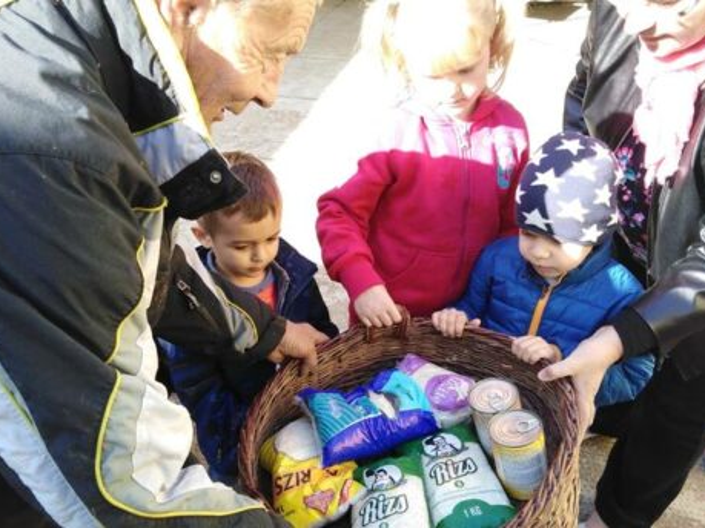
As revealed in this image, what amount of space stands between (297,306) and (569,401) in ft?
2.61

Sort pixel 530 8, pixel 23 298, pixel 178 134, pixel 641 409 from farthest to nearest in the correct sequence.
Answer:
pixel 530 8 > pixel 641 409 > pixel 178 134 > pixel 23 298

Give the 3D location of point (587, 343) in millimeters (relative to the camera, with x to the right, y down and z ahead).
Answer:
(484, 163, 1625)

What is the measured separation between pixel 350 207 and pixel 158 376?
0.66 m

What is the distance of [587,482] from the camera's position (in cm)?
229

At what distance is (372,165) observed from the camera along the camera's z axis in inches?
79.3

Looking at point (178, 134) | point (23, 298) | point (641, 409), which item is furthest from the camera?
point (641, 409)

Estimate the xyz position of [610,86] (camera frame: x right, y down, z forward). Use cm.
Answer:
(64, -44, 196)

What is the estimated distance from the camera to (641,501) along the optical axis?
6.32 ft

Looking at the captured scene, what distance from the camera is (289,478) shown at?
5.39 feet

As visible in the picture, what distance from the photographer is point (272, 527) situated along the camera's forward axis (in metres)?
1.17

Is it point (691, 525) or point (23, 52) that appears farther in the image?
point (691, 525)

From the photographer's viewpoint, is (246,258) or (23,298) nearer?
(23,298)

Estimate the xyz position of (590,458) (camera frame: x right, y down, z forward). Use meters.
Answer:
(0.71, 0.58, 2.36)

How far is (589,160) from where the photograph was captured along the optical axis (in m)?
1.77

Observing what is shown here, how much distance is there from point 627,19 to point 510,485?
102 cm

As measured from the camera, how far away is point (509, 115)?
6.79ft

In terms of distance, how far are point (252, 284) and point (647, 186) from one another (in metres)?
1.02

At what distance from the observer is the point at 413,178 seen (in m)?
2.01

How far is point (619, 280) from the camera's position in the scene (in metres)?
1.92

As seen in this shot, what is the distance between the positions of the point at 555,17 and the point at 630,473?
4.51 m

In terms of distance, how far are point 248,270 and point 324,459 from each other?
1.92ft
